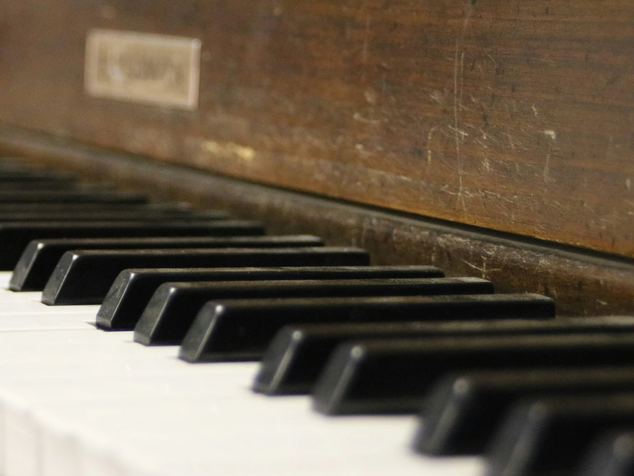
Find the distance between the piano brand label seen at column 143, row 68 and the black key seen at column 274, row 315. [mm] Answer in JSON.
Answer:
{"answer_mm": 222}
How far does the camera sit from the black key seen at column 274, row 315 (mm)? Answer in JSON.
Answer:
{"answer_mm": 384}
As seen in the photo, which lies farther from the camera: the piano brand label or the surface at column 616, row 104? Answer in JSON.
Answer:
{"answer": "piano brand label"}
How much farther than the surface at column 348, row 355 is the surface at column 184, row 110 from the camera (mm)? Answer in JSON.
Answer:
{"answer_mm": 221}
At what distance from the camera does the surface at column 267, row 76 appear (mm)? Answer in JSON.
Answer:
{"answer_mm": 526}
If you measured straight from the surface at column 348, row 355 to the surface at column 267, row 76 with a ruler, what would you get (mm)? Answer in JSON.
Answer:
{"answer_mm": 199}
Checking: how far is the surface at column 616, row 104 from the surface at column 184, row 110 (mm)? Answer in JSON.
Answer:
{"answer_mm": 189}
